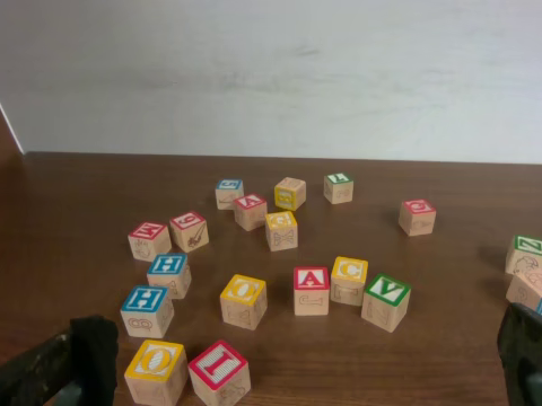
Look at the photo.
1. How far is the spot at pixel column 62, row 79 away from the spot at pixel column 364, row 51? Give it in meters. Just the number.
0.489
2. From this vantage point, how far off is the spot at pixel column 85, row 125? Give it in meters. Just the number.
0.662
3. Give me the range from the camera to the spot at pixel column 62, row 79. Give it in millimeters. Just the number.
626
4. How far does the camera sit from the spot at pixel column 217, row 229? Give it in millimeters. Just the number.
451
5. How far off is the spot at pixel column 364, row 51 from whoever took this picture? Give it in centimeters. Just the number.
52.7
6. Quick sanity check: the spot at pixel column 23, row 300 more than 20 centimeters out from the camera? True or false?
true
